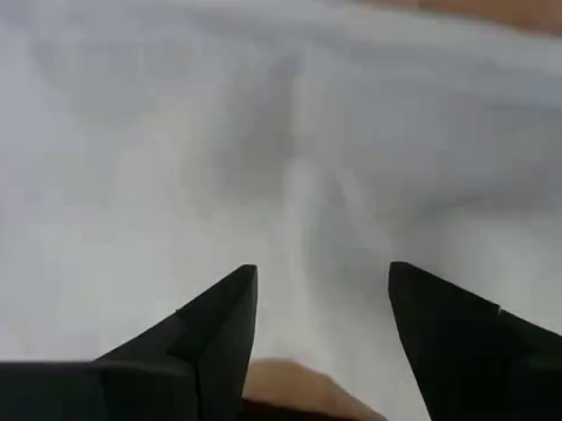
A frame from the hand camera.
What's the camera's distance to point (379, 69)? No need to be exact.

103 mm.

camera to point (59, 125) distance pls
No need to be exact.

130 mm.

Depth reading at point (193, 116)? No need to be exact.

119 mm.

